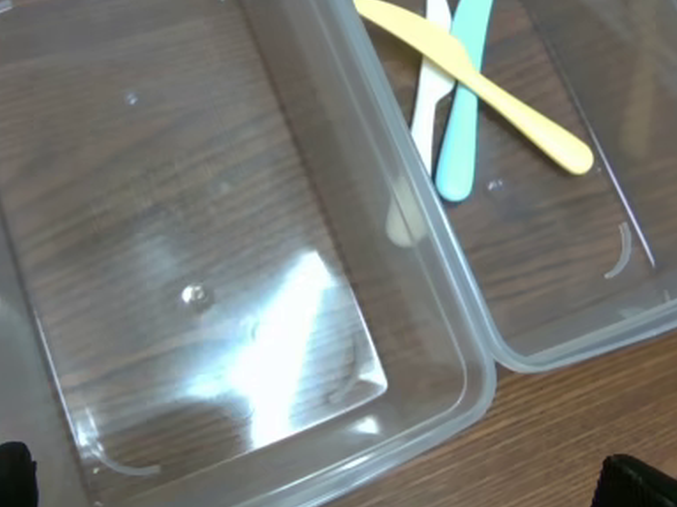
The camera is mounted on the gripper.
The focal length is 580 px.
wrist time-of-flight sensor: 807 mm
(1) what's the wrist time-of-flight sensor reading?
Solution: 807 mm
(2) How far away from the viewer does the mint knife seen at (456, 152) sit? Round it. Use a full sentence.
Solution: The photo places the mint knife seen at (456, 152) at a depth of 34 centimetres.
(3) If I'm looking through this camera, how far away is the spot at pixel (289, 287)? Round it. Use a full sentence.
Solution: From where the picture was taken, the spot at pixel (289, 287) is about 31 centimetres away.
(4) What's the depth to the yellow knife seen at (476, 82)? Round it. Use a full sentence.
Solution: The yellow knife seen at (476, 82) appears at a camera distance of 35 centimetres.
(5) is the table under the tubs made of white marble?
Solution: no, the surface is brown with a wood grain look.
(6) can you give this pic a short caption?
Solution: two clear tubs, one holding plastic knives
(7) Say the depth of the white knife seen at (425, 101). Round it. Use a full sentence.
Solution: The z-distance from the camera to the white knife seen at (425, 101) is 35 centimetres.
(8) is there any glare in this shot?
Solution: yes, there's a bright reflection on the bottom of the left tub.
